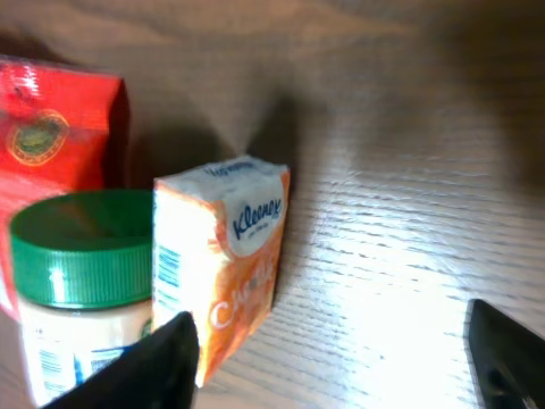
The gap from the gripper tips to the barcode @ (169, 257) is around 6 centimeters.
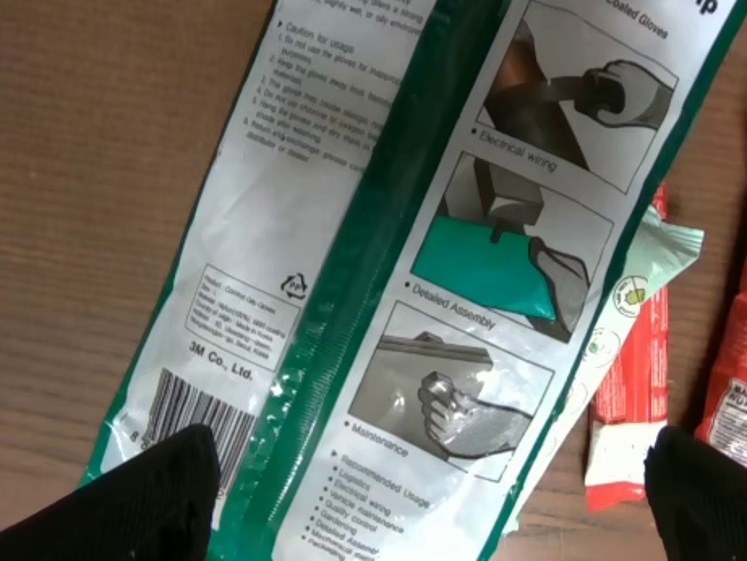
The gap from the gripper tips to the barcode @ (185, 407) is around 10 centimeters.
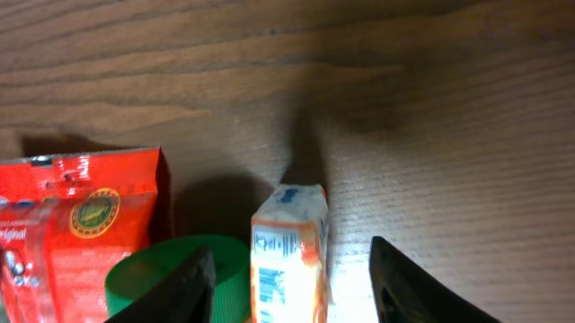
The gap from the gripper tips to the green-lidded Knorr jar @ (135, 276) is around 8 centimeters.
